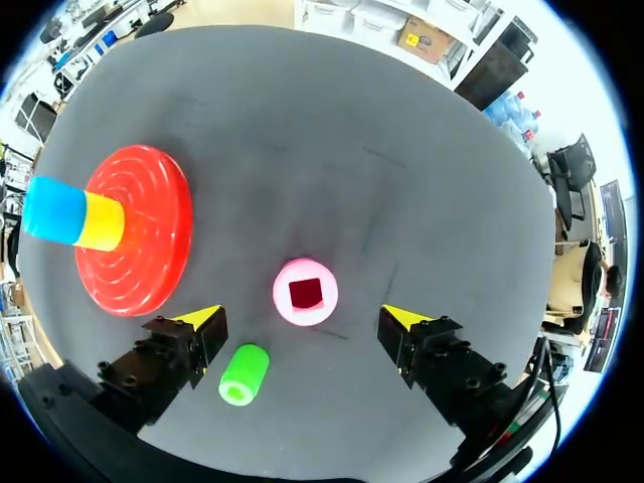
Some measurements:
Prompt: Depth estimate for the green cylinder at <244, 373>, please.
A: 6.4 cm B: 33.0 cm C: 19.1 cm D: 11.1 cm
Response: D

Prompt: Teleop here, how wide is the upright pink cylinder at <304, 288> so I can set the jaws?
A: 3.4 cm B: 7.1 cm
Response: A

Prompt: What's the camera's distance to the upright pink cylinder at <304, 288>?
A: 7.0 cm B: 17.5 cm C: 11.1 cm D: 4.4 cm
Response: C

